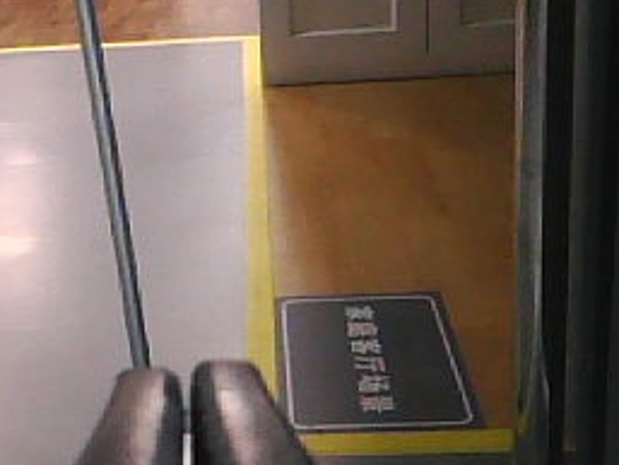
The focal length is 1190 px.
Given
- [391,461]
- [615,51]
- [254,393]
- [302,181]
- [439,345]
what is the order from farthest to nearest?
[302,181], [439,345], [391,461], [615,51], [254,393]

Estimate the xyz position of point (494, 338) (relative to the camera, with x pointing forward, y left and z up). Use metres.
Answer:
(2.106, -0.312, -0.179)

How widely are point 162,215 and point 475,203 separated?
0.687m

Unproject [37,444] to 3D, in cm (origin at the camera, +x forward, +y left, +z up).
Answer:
(183.0, 41.7, -32.6)

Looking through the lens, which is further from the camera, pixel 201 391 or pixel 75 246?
pixel 75 246

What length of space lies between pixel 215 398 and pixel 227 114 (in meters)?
3.195

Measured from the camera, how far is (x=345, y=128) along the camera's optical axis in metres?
3.153

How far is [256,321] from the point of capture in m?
2.176

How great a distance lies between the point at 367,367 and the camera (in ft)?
6.625

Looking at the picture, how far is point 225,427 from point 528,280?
4.509ft

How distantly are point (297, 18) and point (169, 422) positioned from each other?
345.7 centimetres

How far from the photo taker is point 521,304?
4.866 ft

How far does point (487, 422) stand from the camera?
1874 millimetres

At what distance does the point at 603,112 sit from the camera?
755mm

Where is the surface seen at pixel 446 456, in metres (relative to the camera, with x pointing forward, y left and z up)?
(1.786, -0.194, -0.321)

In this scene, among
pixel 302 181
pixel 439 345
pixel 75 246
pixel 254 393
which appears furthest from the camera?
pixel 302 181

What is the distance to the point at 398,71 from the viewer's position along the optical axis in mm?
3592

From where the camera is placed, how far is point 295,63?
3.555m

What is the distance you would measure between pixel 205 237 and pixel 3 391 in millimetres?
673

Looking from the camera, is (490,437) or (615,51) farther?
(490,437)

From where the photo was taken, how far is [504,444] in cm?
181.0

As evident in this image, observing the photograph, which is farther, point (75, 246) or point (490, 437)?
point (75, 246)
